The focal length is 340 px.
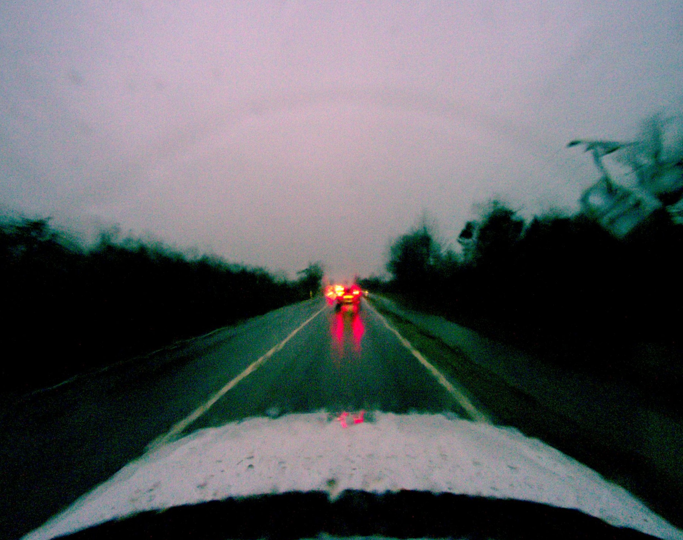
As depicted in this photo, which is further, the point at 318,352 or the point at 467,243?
the point at 467,243

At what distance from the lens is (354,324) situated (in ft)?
67.3

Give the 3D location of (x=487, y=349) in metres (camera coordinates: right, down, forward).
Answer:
(3.74, 2.04, 8.60)

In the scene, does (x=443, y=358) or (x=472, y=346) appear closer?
(x=443, y=358)

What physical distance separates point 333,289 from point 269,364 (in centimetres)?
1420

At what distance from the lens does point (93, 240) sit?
26.4 meters

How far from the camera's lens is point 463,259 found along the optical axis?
33010 mm

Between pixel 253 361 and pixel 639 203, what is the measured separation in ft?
128

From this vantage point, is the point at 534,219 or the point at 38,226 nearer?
the point at 534,219

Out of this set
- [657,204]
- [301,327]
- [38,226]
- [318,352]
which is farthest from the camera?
[657,204]

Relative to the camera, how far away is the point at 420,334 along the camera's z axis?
442 inches

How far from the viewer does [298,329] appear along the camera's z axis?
475 inches

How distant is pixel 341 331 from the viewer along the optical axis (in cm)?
2061

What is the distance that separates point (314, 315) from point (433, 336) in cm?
845

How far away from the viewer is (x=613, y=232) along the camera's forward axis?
53.8 ft

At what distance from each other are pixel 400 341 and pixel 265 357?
4.03 metres

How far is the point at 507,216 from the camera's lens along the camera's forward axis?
27788 mm

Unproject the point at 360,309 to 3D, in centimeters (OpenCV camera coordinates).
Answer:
(118, 244, 2074)

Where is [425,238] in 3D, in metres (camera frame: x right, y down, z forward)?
(12.80, -4.64, 52.06)

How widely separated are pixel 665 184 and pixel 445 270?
21606 mm

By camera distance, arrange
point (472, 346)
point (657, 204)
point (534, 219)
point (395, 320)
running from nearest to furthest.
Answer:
point (472, 346) < point (395, 320) < point (534, 219) < point (657, 204)

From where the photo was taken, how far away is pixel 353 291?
833 inches

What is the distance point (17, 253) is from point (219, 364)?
25.0 metres
